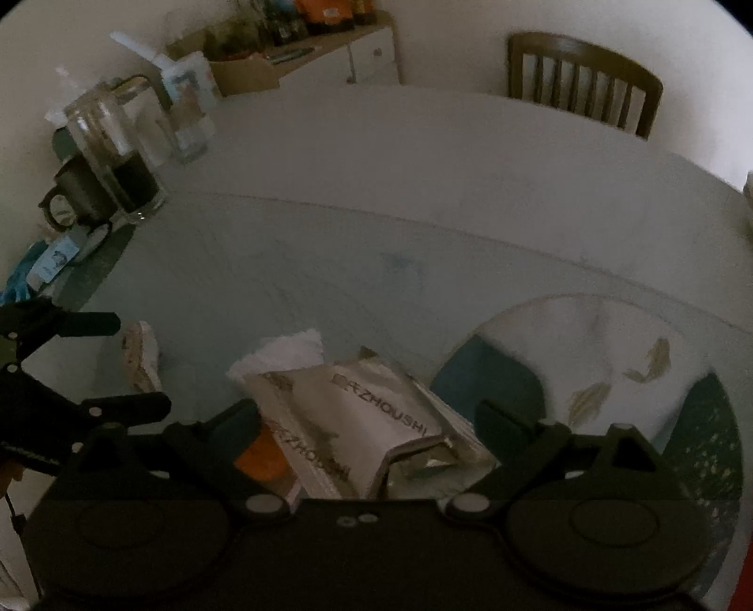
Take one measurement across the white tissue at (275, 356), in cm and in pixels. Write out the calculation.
Physical size ≈ 5.8 cm
Opposite edges: (229, 369), (322, 343)
Size in pixels = √((322 - 229)² + (369 - 343)²) = 97 px
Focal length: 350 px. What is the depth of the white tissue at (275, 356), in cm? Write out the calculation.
Distance = focal length · physical size / size in pixels = 350 · 5.8 / 97 = 20.9 cm
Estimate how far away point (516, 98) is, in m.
0.824
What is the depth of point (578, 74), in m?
0.677
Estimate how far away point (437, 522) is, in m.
0.052
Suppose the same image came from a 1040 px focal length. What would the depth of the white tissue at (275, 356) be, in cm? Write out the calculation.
Distance = focal length · physical size / size in pixels = 1040 · 5.8 / 97 = 62.2 cm
